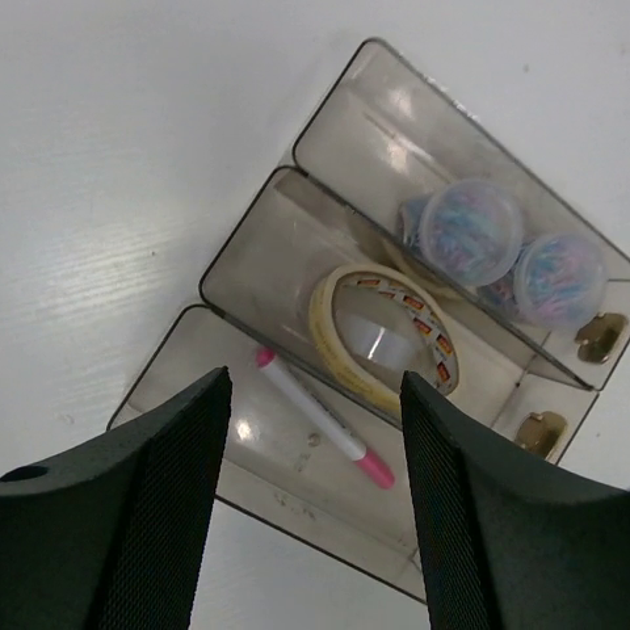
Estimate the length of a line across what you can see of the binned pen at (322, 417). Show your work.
Real span ≈ 12.3 cm
Edge pixels: (257, 352), (392, 485)
Span in pixels = sqrt((392 - 257)^2 + (485 - 352)^2) = 190 px
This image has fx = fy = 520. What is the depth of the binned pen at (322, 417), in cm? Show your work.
Depth = focal length * real span / span in pixels = 520 * 12.3 / 190 = 33.7 cm
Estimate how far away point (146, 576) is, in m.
0.087
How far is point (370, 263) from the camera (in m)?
0.323
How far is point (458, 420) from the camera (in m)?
0.105
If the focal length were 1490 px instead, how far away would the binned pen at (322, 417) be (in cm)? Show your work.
Depth = focal length * real span / span in pixels = 1490 * 12.3 / 190 = 96.5 cm
